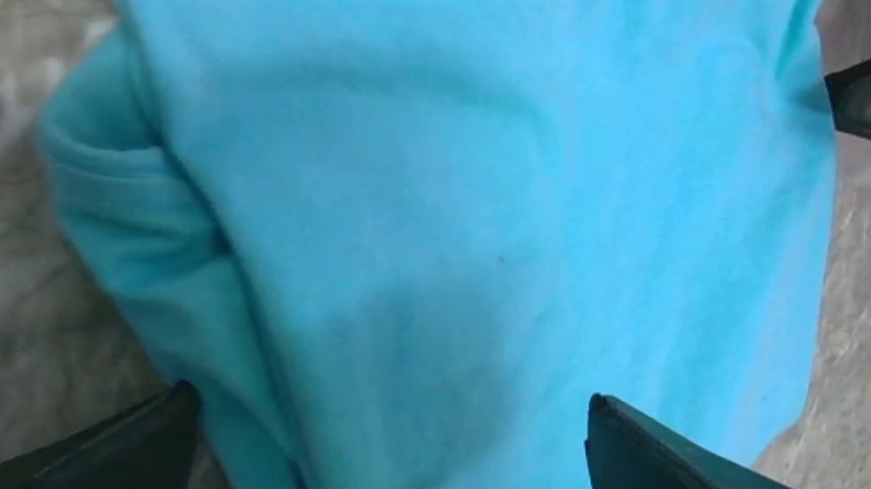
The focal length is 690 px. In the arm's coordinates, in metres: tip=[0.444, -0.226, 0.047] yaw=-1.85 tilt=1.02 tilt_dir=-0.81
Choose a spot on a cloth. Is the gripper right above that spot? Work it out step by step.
Cloth: pixel (414, 184)
Where the gripper would land: (366, 401)
Offset right in the image: about 0.015 m
Offset up in the image: about 0.050 m
Image right, in the arm's axes = (cos(yaw), sin(yaw)) = (cos(-1.85), sin(-1.85)) = (-0.276, -0.961)
Image up, in the arm's axes = (-sin(yaw), cos(yaw)) = (0.961, -0.276)
Move = offset right * image right + offset up * image up = 0.015 * (-0.276, -0.961) + 0.050 * (0.961, -0.276) = (0.044, -0.028) m
Goal = tip + move = (0.444, -0.226) + (0.044, -0.028) = (0.488, -0.254) m
Distance to move = sqrt(0.044^2 + (-0.028)^2) = 0.052 m
Lined up (within 0.02 m)? 0.052 >= 0.02, so no
